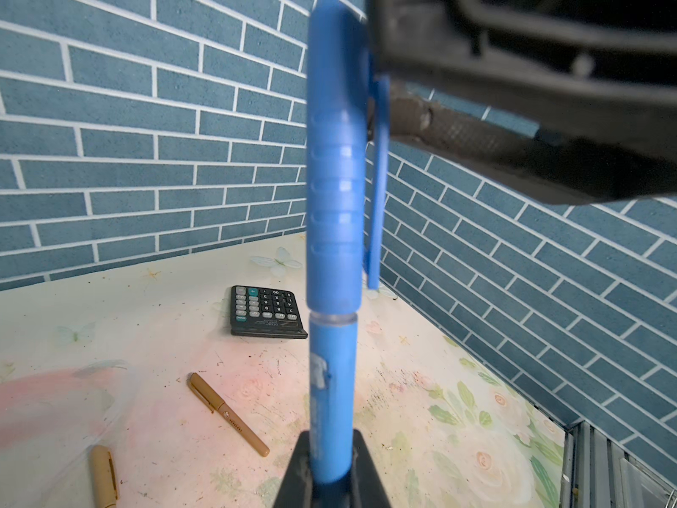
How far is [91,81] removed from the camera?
0.348 meters

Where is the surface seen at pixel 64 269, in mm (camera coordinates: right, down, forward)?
(-422, 22, 421)

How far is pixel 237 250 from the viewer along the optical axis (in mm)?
626

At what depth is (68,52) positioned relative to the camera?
32.4 cm

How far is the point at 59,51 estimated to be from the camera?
0.319 m

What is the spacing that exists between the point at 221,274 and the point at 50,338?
256mm

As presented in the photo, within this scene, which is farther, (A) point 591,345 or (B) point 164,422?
(A) point 591,345

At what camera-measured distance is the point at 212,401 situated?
13.54 inches

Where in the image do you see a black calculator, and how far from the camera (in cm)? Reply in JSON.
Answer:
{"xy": [263, 310], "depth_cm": 47.9}

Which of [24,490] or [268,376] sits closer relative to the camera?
[24,490]

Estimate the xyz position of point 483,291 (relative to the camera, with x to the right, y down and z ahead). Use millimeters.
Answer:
(329, 84, 657)

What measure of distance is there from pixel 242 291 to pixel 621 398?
0.732 metres

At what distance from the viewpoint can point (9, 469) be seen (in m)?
0.240

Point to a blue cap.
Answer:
(335, 177)

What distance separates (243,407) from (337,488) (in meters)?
0.345

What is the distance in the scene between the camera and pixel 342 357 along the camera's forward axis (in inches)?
2.42

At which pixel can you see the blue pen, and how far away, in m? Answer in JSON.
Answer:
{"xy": [329, 396], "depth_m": 0.063}

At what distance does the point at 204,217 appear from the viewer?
0.555 meters

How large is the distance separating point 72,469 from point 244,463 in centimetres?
16.7

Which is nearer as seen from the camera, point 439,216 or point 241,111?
point 241,111
